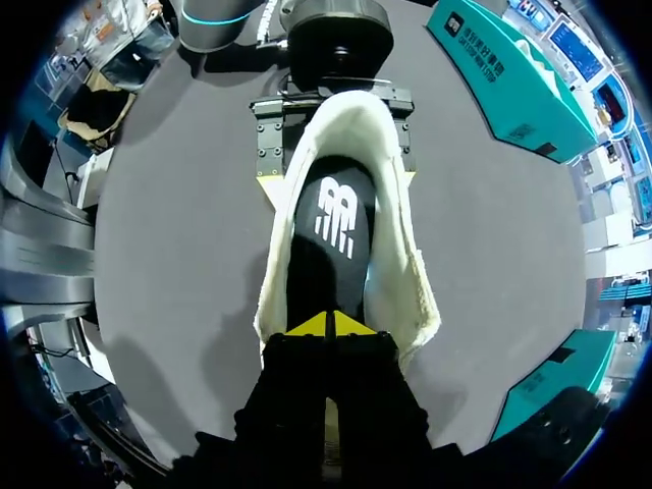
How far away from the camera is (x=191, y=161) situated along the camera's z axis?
201 millimetres

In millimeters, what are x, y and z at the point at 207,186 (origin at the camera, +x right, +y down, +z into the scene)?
(-130, -50, 198)

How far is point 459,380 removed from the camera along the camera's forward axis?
179 millimetres

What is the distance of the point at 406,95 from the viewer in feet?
0.461

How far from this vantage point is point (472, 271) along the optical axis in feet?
0.663

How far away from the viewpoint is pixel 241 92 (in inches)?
8.75

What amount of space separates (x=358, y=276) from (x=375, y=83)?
152 millimetres

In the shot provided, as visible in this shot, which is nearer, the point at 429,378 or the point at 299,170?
the point at 299,170

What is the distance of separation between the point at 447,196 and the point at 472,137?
119 millimetres

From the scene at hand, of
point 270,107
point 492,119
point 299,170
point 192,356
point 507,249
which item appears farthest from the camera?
point 492,119

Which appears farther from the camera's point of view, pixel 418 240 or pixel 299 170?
pixel 418 240

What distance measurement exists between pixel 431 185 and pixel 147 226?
329 mm

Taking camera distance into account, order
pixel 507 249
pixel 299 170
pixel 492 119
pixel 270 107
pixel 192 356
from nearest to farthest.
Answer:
1. pixel 299 170
2. pixel 270 107
3. pixel 192 356
4. pixel 507 249
5. pixel 492 119

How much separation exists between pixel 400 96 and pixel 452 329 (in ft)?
0.759

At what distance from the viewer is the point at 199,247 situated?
187 mm

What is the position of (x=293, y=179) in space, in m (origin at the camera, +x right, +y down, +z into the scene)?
(-0.019, -0.028, 0.109)

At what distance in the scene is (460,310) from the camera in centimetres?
19.4

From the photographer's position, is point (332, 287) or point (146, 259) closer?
point (332, 287)

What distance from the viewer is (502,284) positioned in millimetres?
202

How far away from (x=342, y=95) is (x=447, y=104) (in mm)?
262

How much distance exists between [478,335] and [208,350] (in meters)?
0.298

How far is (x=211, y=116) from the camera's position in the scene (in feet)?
0.699

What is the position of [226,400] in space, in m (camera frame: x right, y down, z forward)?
(-0.112, 0.179, 0.161)
